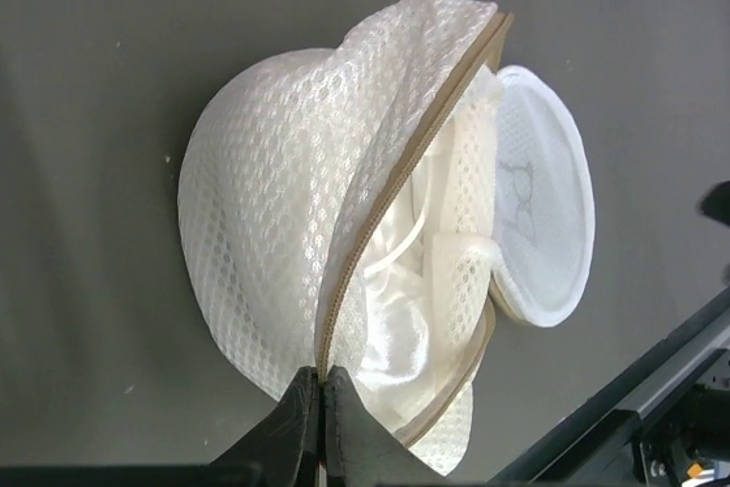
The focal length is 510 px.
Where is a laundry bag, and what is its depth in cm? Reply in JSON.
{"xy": [340, 247], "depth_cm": 12.9}
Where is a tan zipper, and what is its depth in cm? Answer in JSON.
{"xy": [433, 123], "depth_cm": 12.8}
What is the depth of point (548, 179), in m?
0.339
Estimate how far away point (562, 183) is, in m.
0.349
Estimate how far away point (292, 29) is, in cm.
23.5
